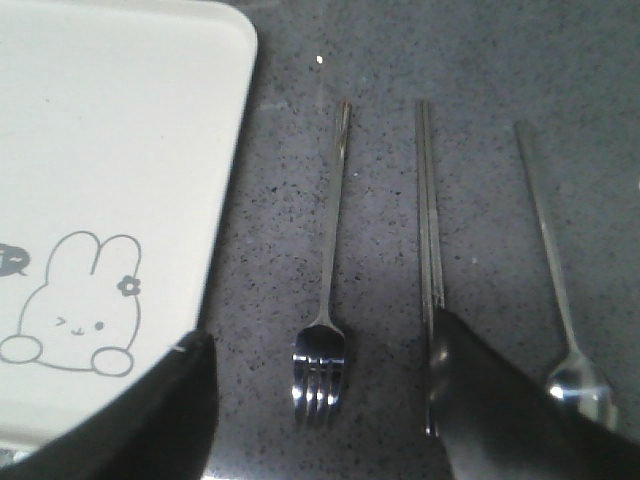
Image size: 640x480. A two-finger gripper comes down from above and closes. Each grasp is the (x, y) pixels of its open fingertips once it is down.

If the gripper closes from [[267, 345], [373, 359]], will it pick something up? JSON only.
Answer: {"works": true}

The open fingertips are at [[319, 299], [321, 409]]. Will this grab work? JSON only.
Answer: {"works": false, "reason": "slips"}

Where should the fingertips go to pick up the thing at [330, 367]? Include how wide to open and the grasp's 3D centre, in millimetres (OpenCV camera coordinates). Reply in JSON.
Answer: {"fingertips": [[248, 346], [392, 354]], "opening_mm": 72, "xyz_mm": [2, 61, 247]}

